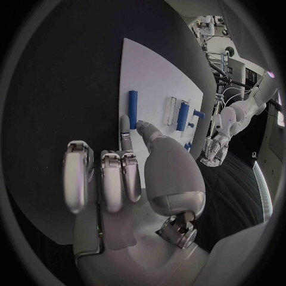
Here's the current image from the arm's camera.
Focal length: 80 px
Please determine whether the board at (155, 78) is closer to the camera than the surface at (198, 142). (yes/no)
yes

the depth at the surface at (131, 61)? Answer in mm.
approximately 101 millimeters

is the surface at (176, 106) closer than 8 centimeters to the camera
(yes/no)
no

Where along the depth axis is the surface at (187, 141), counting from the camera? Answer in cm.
approximately 31.2 centimeters

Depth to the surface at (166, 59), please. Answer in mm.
approximately 134 millimeters

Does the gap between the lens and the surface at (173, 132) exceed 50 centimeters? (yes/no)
no

